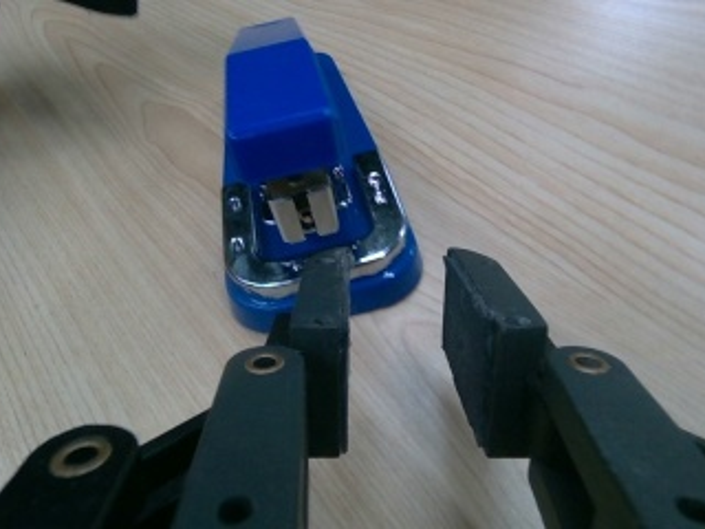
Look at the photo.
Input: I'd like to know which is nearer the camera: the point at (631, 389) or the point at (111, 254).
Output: point at (631, 389)
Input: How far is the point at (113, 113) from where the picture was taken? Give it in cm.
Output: 22.8
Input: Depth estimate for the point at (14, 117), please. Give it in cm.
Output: 23.8
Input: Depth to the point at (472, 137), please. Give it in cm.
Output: 18.2
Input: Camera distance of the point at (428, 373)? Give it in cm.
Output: 12.4
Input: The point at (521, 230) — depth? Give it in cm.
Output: 15.0
